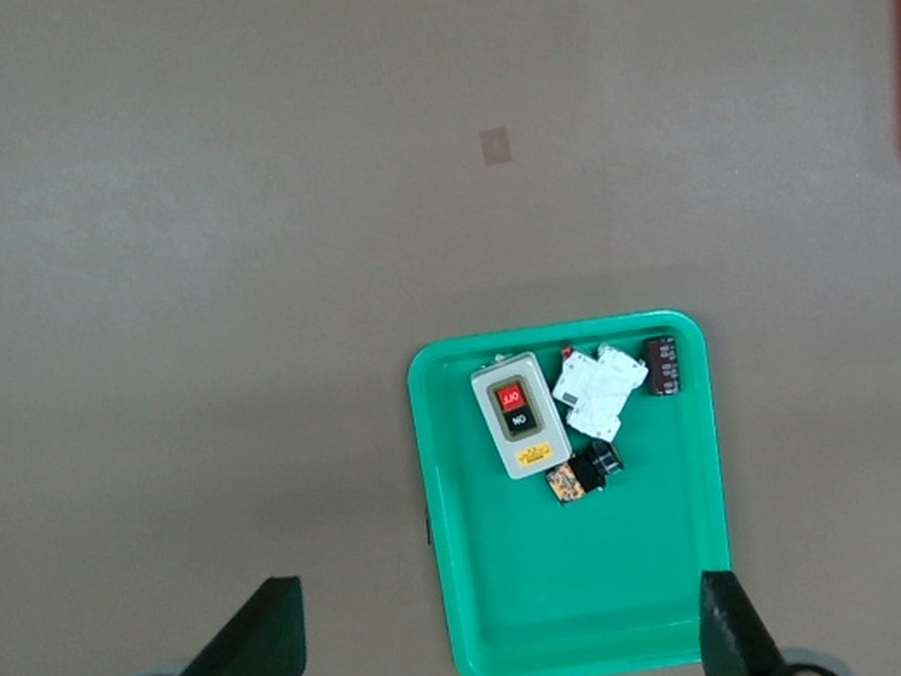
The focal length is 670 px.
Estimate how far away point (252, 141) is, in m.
0.585
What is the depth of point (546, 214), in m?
0.598
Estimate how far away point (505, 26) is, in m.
0.577
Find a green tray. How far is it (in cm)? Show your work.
Position in the image: (579, 590)
Endpoints: (551, 324), (601, 674)
Size in pixels = √((601 - 551)² + (674 - 324)²) = 354 px
Real size ≈ 32.8 cm
Distance = focal length · real size / size in pixels = 670 · 32.8 / 354 = 62.1 cm
